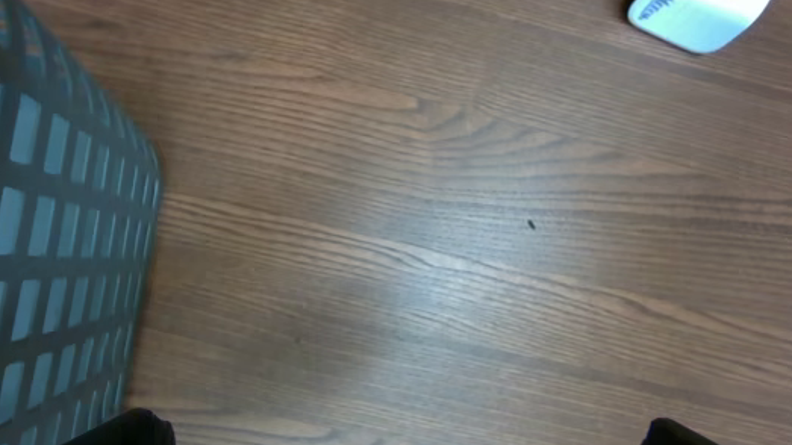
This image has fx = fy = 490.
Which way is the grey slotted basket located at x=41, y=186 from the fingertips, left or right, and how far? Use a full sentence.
I need to move sideways to line up with the grey slotted basket located at x=41, y=186, and the move is 6.1 inches left.
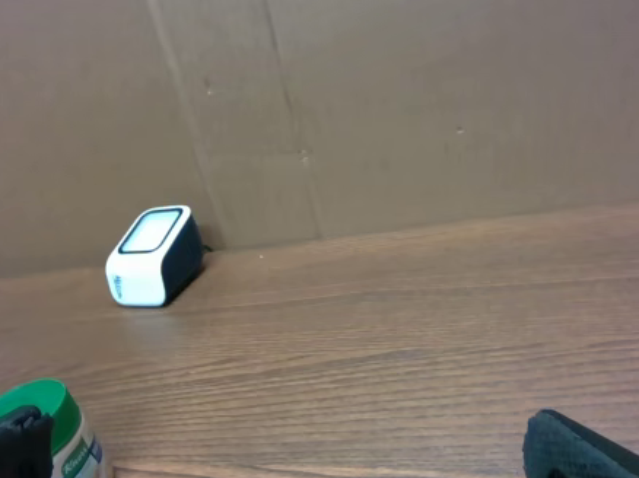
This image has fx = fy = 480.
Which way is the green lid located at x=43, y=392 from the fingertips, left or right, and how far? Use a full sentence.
I need to move sideways to line up with the green lid located at x=43, y=392, and the move is 6.8 inches left.
